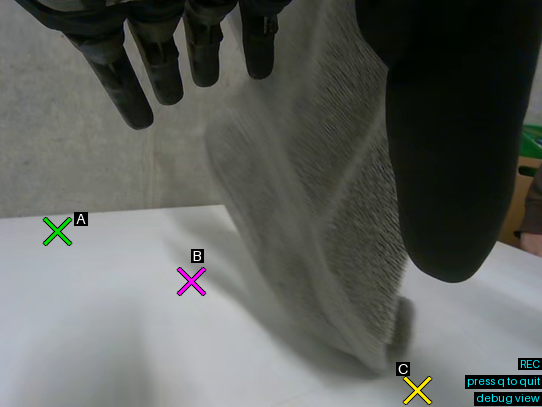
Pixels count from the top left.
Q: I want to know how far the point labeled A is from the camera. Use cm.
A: About 55.7 centimeters
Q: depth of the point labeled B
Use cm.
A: About 44.4 centimeters
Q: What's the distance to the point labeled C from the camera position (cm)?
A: About 28.9 centimeters
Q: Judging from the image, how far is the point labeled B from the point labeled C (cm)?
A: About 28.7 centimeters
